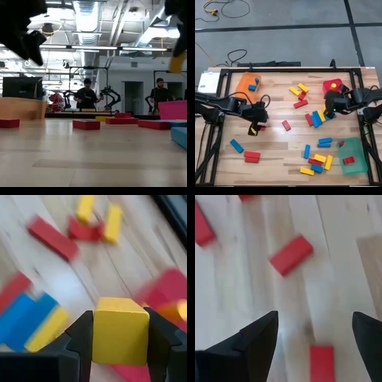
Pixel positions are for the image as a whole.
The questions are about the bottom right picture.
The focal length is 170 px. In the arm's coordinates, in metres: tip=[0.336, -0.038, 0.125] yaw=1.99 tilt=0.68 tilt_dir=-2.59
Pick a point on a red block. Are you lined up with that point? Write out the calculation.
Red block: at (320, 362)
Spot straight below the gripper: (319, 333)
Offset right in the image ≈ 0.001 m
Offset up in the image ≈ -0.035 m
Image right, in the arm's axes = (cos(yaw), sin(yaw)) = (cos(1.99), sin(1.99)) = (-0.407, 0.913)
Image up, in the arm's axes = (-sin(yaw), cos(yaw)) = (-0.913, -0.407)
Move = offset right × image right + offset up × image up = 0.001 × (-0.407, 0.913) + (-0.035) × (-0.913, -0.407) = (0.032, 0.015) m
Goal = tip + move = (0.336, -0.038) + (0.032, 0.015) = (0.368, -0.023) m
Distance to move = √(0.032² + 0.015²) = 0.035 m
Lined up (within 0.02 m)? 0.035 ≥ 0.02, so no
